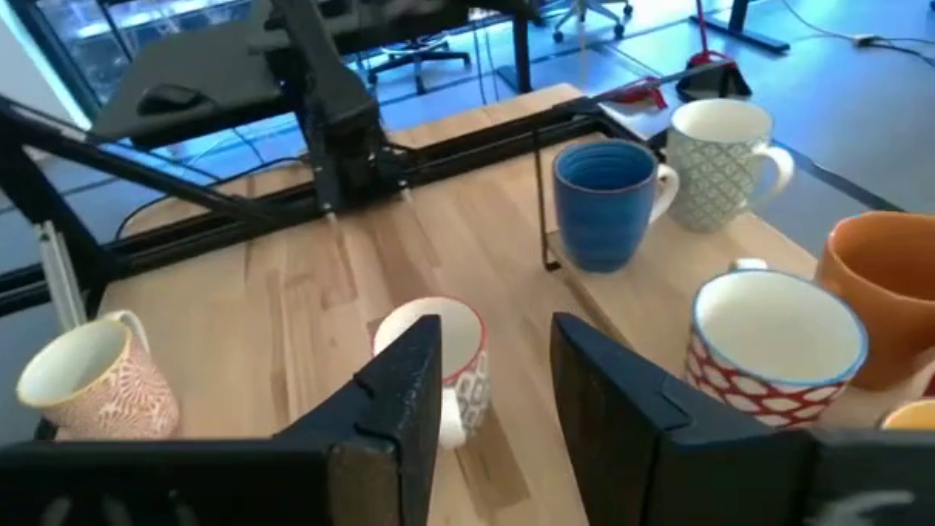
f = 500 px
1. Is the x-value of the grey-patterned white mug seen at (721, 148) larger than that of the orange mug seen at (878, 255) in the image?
no
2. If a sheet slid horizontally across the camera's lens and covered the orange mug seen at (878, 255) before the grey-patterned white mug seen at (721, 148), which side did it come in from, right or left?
right
